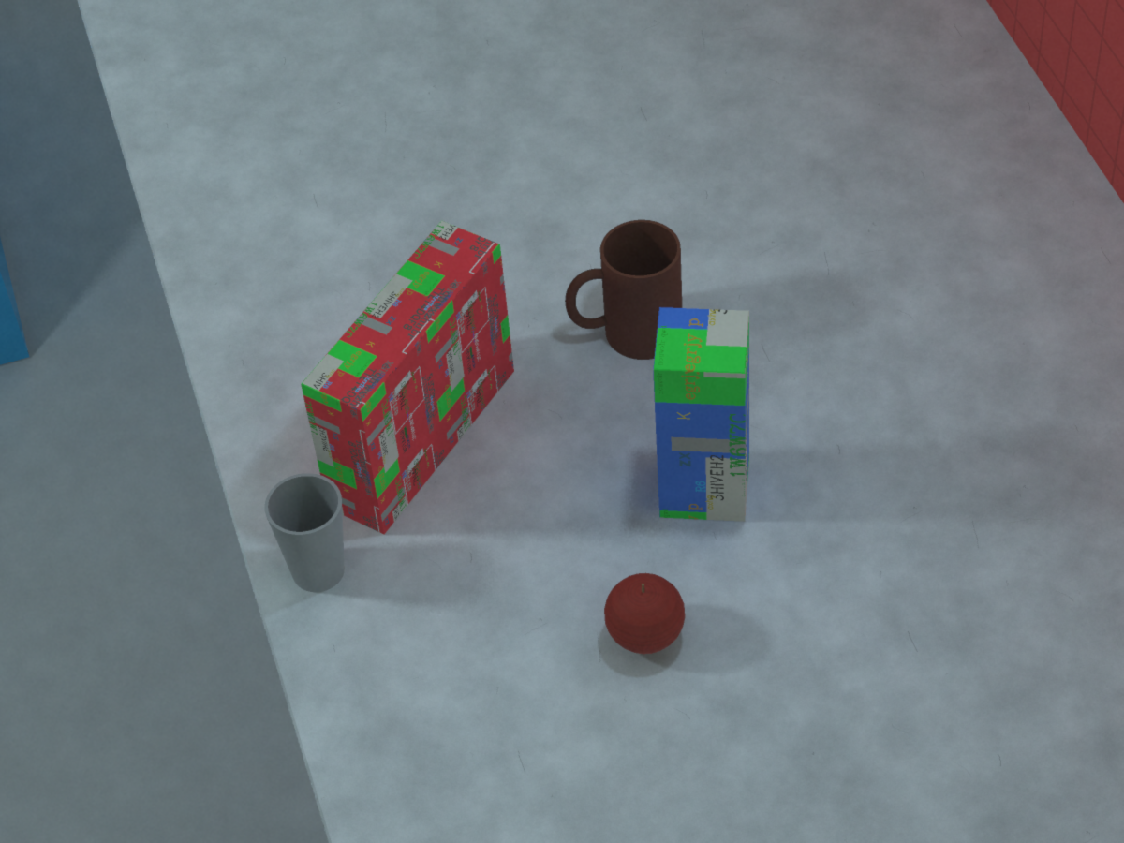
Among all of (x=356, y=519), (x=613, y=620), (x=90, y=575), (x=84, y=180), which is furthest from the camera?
(x=84, y=180)

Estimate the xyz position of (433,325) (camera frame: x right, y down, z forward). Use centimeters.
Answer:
(-11.0, -8.2, 208.1)

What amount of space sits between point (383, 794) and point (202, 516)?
119.6cm

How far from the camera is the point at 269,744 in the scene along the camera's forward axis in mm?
2899

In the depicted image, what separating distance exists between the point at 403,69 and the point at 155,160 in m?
0.275

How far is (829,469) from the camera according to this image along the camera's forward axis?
7.129 feet

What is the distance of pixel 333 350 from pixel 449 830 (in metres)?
0.415

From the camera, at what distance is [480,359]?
2.193 meters

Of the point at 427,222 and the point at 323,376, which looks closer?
the point at 323,376

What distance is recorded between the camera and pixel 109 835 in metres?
2.833

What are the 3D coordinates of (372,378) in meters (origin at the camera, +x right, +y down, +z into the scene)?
(-0.159, -0.036, 2.044)

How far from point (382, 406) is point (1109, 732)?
657mm

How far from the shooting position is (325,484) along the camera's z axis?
2079 mm

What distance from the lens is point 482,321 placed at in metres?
2.166

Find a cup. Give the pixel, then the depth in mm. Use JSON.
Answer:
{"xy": [308, 529], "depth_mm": 2125}

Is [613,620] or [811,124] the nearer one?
[613,620]

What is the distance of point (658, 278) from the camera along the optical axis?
2188 mm

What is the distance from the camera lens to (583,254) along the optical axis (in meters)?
2.359

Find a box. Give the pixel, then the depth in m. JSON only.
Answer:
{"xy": [702, 413], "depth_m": 2.032}
